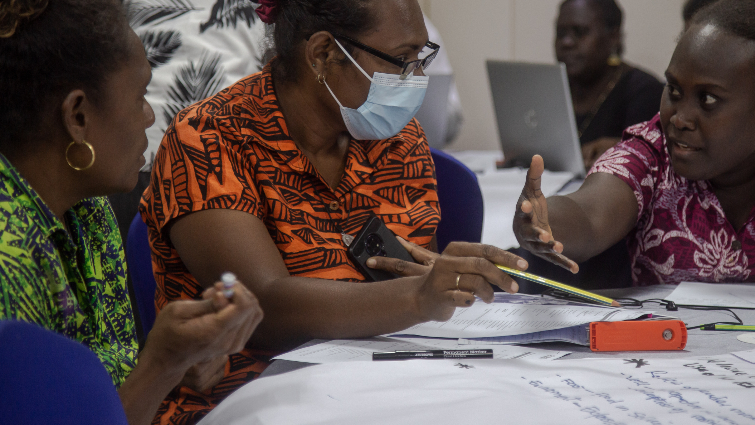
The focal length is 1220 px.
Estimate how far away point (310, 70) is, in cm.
159.7
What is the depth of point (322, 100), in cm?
159.9
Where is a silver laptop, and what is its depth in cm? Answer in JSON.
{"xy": [535, 114], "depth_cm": 262.7}
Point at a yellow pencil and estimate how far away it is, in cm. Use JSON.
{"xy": [560, 286], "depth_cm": 141.4}
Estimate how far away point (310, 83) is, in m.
1.597
